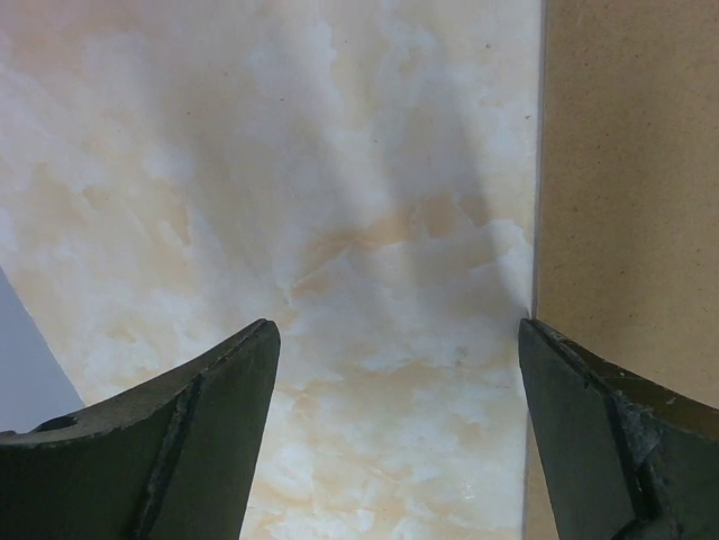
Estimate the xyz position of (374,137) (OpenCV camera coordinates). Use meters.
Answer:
(0.005, -0.038, 0.139)

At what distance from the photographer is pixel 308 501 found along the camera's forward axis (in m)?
0.200

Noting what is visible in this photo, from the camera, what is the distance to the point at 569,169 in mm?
127

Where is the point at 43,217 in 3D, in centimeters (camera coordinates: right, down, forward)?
(-11.2, -1.9, 18.1)

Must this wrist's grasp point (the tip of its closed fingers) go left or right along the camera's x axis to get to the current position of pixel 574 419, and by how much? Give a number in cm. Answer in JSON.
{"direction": "right", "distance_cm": 3.5}

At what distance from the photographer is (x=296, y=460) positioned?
7.62 inches

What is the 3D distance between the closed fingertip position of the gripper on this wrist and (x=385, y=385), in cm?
2.9

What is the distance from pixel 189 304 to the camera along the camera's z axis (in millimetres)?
178

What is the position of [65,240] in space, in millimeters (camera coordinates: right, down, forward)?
(-105, -11, 182)

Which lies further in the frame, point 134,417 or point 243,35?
point 243,35

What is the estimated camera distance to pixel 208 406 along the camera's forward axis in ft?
0.324

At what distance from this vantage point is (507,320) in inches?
5.85

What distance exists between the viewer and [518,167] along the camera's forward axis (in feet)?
0.430

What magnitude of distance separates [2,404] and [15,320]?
4.5 centimetres

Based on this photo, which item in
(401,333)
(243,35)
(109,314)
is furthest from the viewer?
(109,314)

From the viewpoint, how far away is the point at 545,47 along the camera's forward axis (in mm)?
119

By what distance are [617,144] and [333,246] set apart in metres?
0.087

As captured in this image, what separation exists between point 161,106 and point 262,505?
161 millimetres

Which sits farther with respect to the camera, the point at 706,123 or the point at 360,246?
the point at 360,246

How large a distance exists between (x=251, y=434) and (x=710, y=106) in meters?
0.143

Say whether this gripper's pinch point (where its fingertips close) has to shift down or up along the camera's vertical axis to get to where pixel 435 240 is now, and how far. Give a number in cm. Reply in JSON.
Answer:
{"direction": "up", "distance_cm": 2.8}

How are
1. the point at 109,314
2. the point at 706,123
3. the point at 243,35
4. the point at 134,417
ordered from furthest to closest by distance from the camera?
the point at 109,314 → the point at 243,35 → the point at 706,123 → the point at 134,417

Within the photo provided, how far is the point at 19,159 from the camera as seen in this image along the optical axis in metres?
0.174

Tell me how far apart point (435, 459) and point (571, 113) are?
126 mm

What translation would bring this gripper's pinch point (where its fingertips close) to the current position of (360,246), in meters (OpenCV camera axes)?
(-0.012, -0.027, 0.004)

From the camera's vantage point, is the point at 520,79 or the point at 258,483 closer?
the point at 520,79

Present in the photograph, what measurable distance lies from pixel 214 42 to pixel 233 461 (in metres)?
0.113
